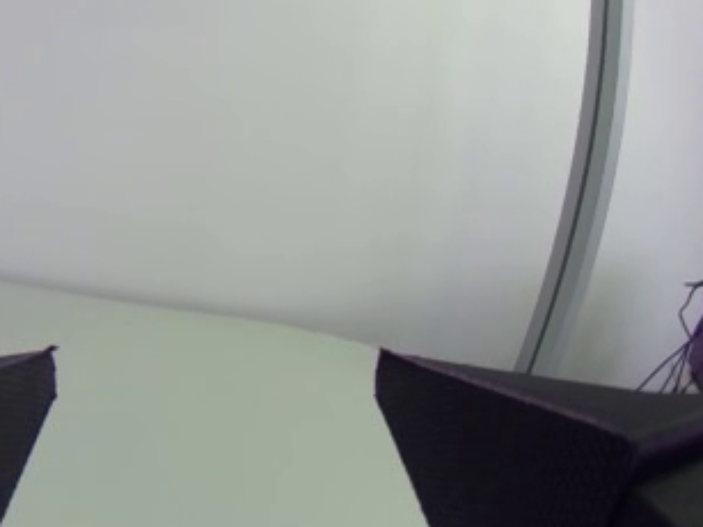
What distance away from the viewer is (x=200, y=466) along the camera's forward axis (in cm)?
42.5

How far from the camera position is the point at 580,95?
36.14 inches

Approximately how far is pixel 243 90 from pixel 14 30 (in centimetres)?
36.5

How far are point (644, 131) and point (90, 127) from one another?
1.111 m

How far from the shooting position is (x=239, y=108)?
0.734 metres

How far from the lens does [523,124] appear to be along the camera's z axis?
89.2 centimetres

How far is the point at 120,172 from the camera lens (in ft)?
2.311

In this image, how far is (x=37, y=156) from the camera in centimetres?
65.7

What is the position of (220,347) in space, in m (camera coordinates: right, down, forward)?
(-0.172, 0.113, 0.677)

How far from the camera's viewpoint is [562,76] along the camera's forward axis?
0.894 metres

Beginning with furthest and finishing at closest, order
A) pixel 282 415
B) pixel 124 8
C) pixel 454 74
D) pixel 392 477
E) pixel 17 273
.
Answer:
pixel 454 74, pixel 17 273, pixel 124 8, pixel 282 415, pixel 392 477

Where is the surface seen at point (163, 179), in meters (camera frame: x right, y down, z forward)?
(-0.276, -0.124, 0.729)

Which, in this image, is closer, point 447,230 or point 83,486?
point 83,486

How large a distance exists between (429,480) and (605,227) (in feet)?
3.645

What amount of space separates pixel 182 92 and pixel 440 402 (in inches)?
28.38

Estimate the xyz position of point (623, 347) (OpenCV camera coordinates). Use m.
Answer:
(0.701, 0.213, 1.181)

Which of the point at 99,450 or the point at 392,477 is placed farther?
the point at 392,477

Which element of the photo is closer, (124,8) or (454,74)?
(124,8)

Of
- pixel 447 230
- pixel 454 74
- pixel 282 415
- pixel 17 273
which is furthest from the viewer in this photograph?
pixel 447 230

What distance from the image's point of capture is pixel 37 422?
0.268ft

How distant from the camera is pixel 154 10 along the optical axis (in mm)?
653

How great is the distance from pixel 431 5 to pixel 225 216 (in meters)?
0.484

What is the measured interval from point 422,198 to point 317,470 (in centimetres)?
52.1
